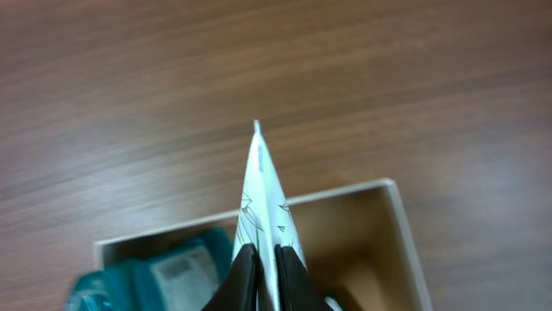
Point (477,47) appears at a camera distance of 0.278 meters.
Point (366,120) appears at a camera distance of 0.274 meters.
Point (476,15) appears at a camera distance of 0.283 meters.
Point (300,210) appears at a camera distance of 0.264 meters.
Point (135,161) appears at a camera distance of 0.285 meters.
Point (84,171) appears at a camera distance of 0.288 meters.
